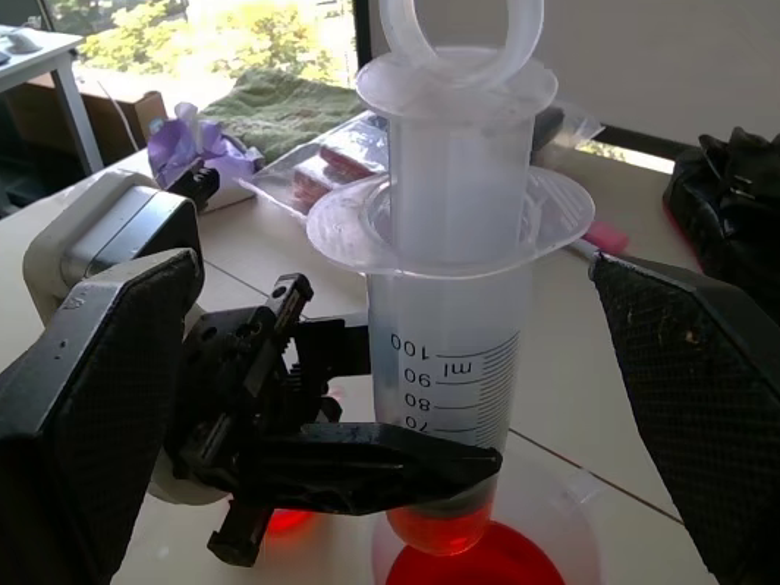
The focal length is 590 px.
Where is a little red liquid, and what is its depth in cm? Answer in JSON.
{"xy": [439, 527], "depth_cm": 17.2}
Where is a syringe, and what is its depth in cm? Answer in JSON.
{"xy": [452, 276], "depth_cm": 11.4}
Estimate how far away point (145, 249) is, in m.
0.150
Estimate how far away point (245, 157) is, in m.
0.657
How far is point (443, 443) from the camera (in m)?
0.143
